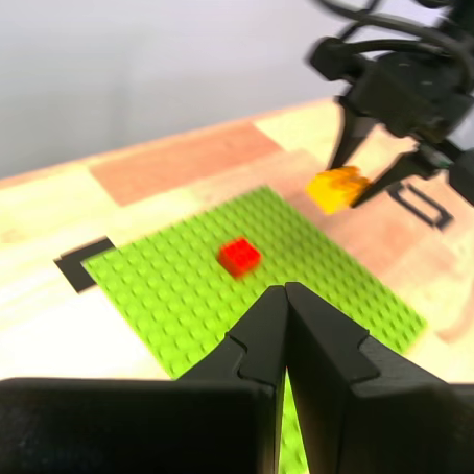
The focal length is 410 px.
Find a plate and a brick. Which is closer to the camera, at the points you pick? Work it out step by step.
Plate: at (187, 290), depth ≈ 38.7 cm
Brick: at (337, 188), depth ≈ 34.6 cm
Depths: 34.6 < 38.7
Closer to the camera: brick
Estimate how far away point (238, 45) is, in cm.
125.8
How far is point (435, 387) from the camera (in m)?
0.037
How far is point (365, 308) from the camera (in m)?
0.425
